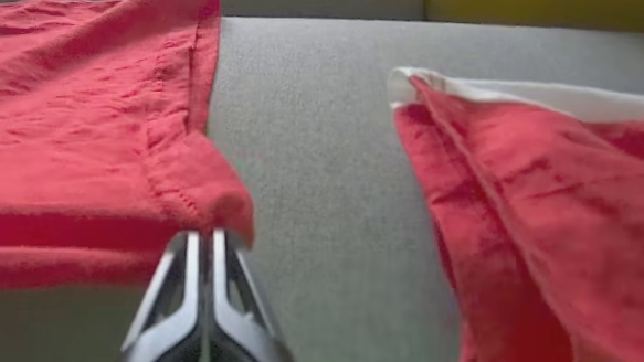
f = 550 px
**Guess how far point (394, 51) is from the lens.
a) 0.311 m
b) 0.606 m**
a)

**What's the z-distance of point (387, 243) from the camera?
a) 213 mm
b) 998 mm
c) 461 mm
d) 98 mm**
a)

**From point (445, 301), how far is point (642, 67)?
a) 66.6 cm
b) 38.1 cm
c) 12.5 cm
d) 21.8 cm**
d)

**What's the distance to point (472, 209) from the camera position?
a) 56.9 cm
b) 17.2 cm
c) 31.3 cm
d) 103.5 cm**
b)

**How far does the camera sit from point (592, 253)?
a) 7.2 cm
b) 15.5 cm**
b)

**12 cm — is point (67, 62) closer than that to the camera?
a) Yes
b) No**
b)

